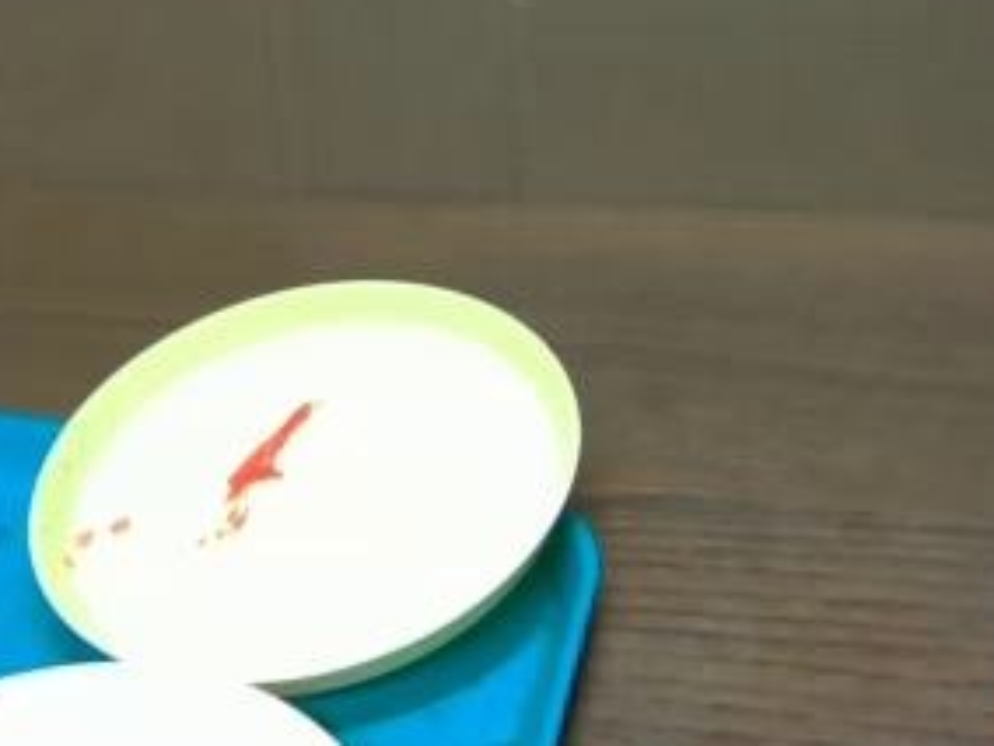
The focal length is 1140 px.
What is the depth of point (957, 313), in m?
0.51
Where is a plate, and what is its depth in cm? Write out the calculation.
Location: (306, 485)
Opposite edges: (41, 578), (572, 401)
Size in the image = √((572 - 41)² + (578 - 401)²) = 560 px
Real size ≈ 18.0 cm
Depth = focal length × real size / size in the image = 1140 × 18.0 / 560 = 36.6 cm
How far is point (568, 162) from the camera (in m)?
0.65
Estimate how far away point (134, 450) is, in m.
0.42
